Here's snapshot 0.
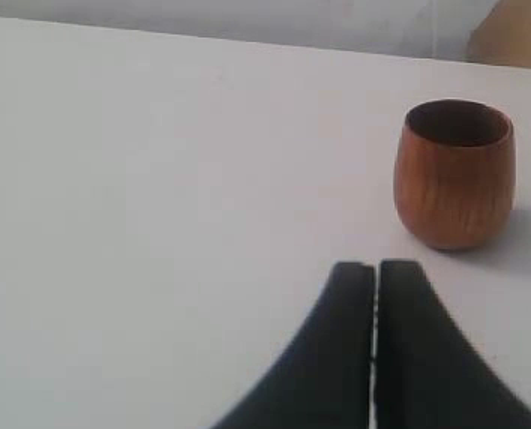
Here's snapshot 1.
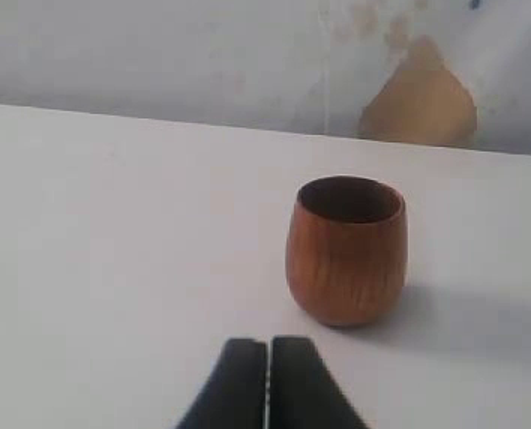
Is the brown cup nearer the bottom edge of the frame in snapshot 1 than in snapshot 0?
yes
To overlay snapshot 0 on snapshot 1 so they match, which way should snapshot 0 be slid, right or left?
left
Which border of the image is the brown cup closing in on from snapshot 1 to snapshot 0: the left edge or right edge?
right edge
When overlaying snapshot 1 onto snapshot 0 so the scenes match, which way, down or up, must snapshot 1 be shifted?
up
